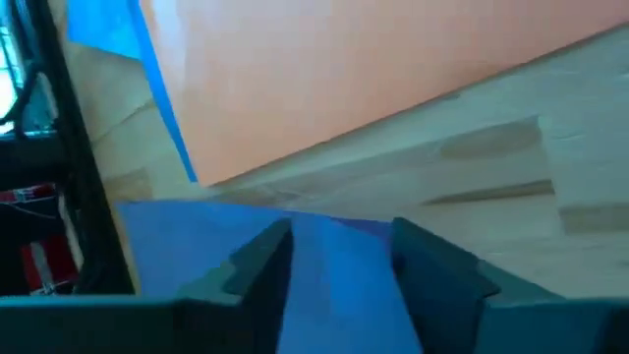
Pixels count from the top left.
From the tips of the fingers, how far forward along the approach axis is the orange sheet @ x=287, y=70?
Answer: approx. 7.9 centimeters
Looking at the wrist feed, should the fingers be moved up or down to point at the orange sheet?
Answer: up
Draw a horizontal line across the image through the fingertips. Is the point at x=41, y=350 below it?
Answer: yes
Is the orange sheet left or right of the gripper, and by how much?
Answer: left 2.5 centimeters
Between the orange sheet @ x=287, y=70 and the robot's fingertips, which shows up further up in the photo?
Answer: the orange sheet @ x=287, y=70
